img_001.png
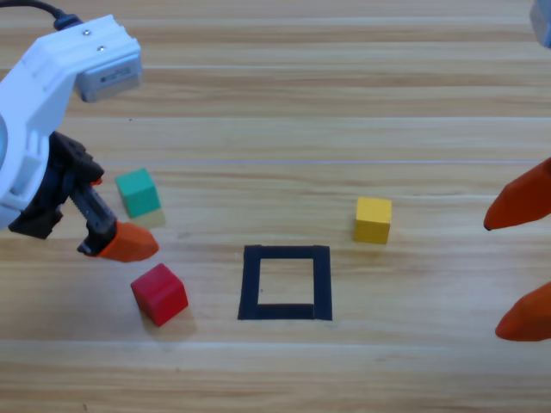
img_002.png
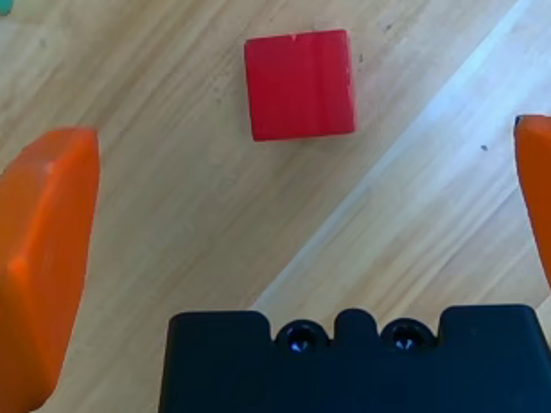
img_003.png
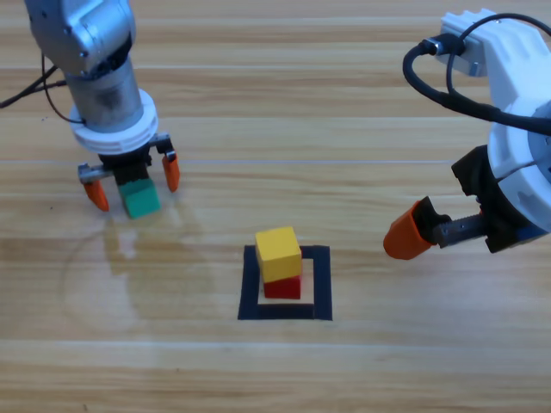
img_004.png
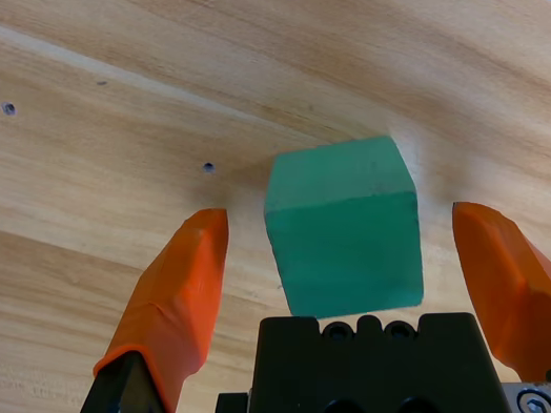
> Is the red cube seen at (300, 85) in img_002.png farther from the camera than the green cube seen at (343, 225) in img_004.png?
Yep
